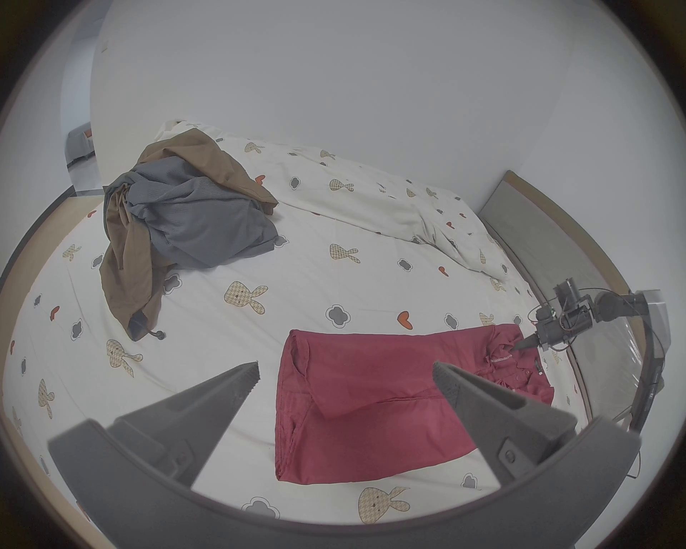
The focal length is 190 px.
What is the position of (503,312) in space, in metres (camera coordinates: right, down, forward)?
(0.545, 0.124, 0.499)

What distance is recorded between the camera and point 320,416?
21.1 centimetres

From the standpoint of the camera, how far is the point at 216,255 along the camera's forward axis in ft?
1.02

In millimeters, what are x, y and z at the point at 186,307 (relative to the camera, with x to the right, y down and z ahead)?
(-274, 55, 263)

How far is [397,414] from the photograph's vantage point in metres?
0.23

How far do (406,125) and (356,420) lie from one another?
1.15 meters

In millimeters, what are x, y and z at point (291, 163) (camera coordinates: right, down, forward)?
(-190, -417, 615)

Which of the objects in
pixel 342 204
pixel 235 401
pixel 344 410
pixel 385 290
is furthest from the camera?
pixel 342 204

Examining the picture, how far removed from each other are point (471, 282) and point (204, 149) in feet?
2.59

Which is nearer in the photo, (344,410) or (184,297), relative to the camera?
(344,410)

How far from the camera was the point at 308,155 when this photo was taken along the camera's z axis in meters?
0.76

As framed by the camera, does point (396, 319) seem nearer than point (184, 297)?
No

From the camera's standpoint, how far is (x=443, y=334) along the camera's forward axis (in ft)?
1.15

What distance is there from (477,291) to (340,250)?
0.46 m

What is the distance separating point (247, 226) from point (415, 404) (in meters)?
0.45

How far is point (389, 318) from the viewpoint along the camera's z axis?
371 mm

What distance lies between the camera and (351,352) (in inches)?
10.74

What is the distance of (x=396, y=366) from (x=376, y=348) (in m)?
0.04

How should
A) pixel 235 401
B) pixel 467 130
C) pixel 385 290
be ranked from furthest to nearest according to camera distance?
pixel 467 130 → pixel 385 290 → pixel 235 401

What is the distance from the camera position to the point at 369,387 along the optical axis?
0.25m

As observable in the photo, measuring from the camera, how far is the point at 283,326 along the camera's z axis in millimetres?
301

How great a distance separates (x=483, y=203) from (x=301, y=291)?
4.703ft

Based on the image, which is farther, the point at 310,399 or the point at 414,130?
the point at 414,130
